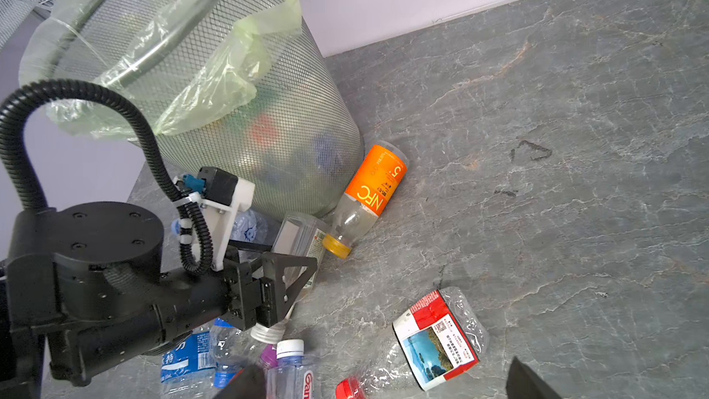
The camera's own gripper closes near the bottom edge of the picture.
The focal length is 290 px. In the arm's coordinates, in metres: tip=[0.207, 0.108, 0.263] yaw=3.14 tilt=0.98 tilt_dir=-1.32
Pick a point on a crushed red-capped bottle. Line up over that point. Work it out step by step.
Crushed red-capped bottle: at (436, 342)
Going straight down, the gripper lands at: (461, 373)
Gap right in the image ≈ -0.021 m
Gap up in the image ≈ 0.027 m
Image right, in the arm's axes = (cos(yaw), sin(yaw)) = (cos(3.14), sin(3.14)) = (-1.000, 0.002)
Image up, in the arm's axes = (-sin(yaw), cos(yaw)) = (-0.002, -1.000)
Move = gap right × image right + gap up × image up = -0.021 × (-1.000, 0.002) + 0.027 × (-0.002, -1.000) = (0.021, -0.027) m
Target = tip + move = (0.207, 0.108) + (0.021, -0.027) = (0.228, 0.081) m
Distance to move = √(0.021² + (-0.027)²) = 0.034 m
Lined up to begin with (within 0.02 m)? 0.034 ≥ 0.02, so no
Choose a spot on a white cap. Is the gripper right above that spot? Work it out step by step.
White cap: at (289, 347)
Going straight down, the gripper lands at: (461, 373)
Gap right in the image ≈ -0.198 m
Gap up in the image ≈ 0.027 m
Image right, in the arm's axes = (cos(yaw), sin(yaw)) = (cos(3.14), sin(3.14)) = (-1.000, 0.002)
Image up, in the arm's axes = (-sin(yaw), cos(yaw)) = (-0.002, -1.000)
Move = gap right × image right + gap up × image up = -0.198 × (-1.000, 0.002) + 0.027 × (-0.002, -1.000) = (0.198, -0.027) m
Target = tip + move = (0.207, 0.108) + (0.198, -0.027) = (0.405, 0.081) m
Distance to move = √(0.198² + (-0.027)²) = 0.200 m
Lined up (within 0.02 m)? 0.200 ≥ 0.02, so no
